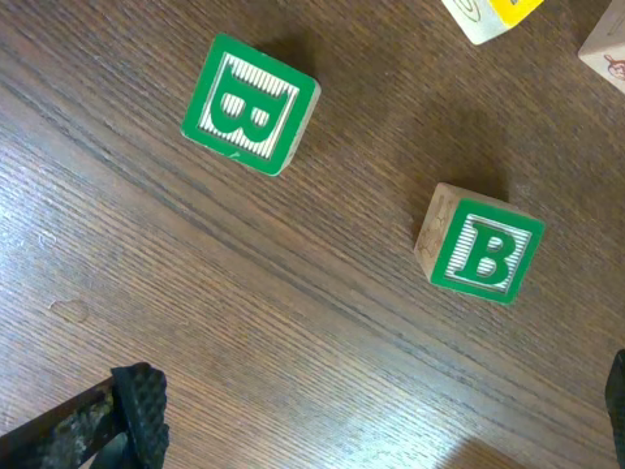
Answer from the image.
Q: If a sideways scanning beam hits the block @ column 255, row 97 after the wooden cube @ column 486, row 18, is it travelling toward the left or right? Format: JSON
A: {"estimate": "left"}
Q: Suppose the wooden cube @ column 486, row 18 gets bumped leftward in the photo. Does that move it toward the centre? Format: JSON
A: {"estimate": "yes"}
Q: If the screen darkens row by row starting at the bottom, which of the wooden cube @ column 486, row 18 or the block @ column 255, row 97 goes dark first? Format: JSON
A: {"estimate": "the block"}
